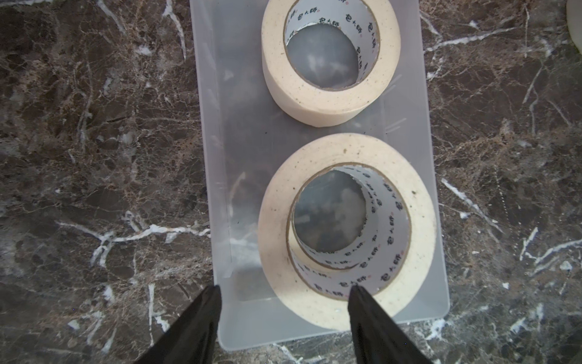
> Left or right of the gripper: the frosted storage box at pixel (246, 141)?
left
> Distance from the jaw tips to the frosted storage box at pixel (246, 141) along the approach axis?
13.1 cm
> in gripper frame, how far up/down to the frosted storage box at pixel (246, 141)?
up by 3.0 cm
